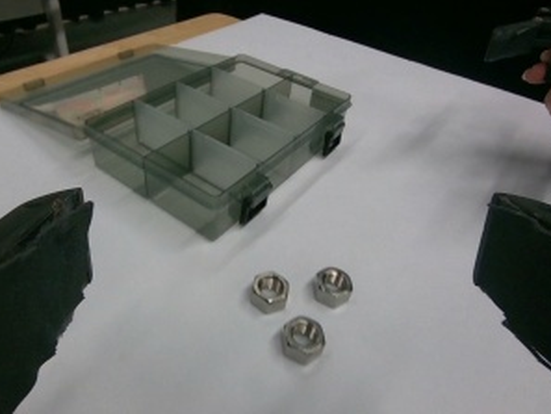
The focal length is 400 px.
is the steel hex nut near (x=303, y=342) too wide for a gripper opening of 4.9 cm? no
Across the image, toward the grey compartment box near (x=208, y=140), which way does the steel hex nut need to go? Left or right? left
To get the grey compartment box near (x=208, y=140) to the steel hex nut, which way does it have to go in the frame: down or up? down
